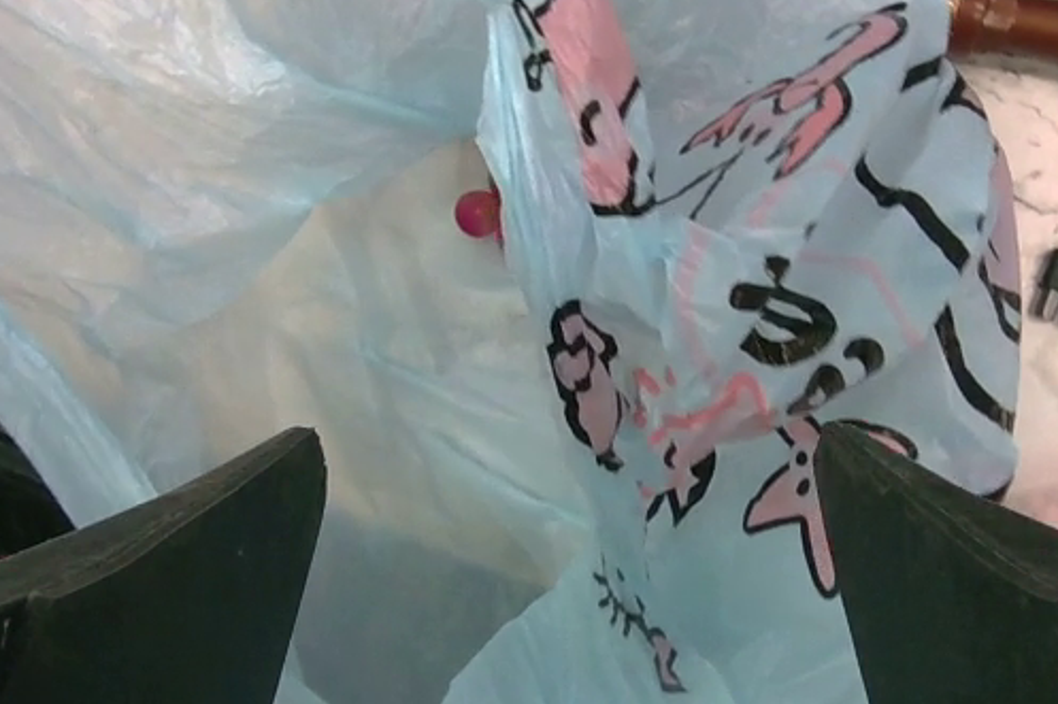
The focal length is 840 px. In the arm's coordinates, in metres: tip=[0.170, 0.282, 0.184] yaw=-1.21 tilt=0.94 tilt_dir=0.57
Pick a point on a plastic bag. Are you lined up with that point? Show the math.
Plastic bag: pixel (205, 271)
Going straight down, the gripper lands at: (621, 434)
Gap right in the picture: about -0.220 m
Gap up in the picture: about 0.060 m
Picture right, in the arm's axes = (cos(yaw), sin(yaw)) = (cos(-1.21), sin(-1.21)) = (0.353, -0.936)
Picture up, in the arm's axes = (-sin(yaw), cos(yaw)) = (0.936, 0.353)
Move = gap right * picture right + gap up * picture up = -0.220 * (0.353, -0.936) + 0.060 * (0.936, 0.353) = (-0.021, 0.227) m
New position = tip + move = (0.170, 0.282) + (-0.021, 0.227) = (0.149, 0.509) m
Distance to move = sqrt((-0.021)^2 + 0.227^2) = 0.228 m
Lined up (within 0.02 m)? 0.228 >= 0.02, so no
